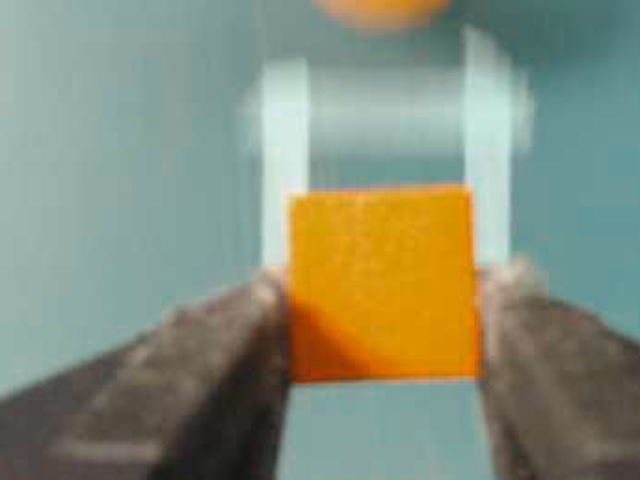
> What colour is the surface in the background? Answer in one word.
Teal
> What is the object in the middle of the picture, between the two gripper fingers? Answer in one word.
Cube
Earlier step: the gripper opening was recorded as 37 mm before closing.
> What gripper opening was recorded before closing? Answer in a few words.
37 mm
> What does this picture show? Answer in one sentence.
An orange cube sits between two dark gripper fingers above a blurry teal surface, with a pale white shape and another orange object behind it.
> Please tell me the depth of the small orange cube at (384, 283) as seen from the camera.
Approximately 154 mm.
